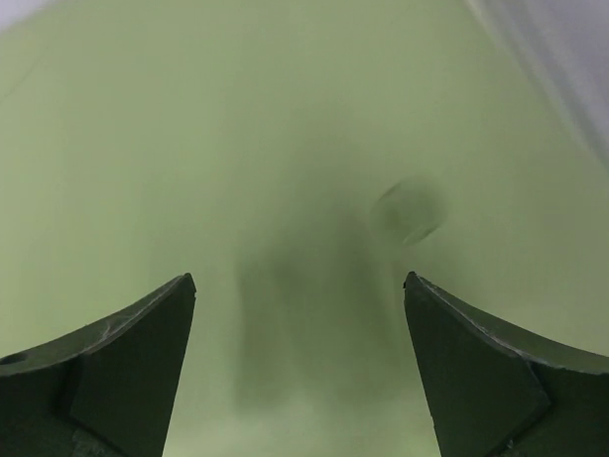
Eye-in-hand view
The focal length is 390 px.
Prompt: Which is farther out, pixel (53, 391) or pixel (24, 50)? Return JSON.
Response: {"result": "pixel (24, 50)"}

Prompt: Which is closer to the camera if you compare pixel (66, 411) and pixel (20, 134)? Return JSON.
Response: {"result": "pixel (66, 411)"}

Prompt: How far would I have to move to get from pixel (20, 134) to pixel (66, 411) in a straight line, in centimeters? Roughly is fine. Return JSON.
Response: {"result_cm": 23}

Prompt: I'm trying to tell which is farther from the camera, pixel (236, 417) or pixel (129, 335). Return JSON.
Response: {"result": "pixel (236, 417)"}

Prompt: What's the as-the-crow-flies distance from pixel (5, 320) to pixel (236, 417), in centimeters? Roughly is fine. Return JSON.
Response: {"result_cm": 14}

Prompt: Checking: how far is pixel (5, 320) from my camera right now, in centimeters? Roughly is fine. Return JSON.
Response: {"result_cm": 21}

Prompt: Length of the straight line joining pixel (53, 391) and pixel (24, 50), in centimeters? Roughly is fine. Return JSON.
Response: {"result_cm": 28}

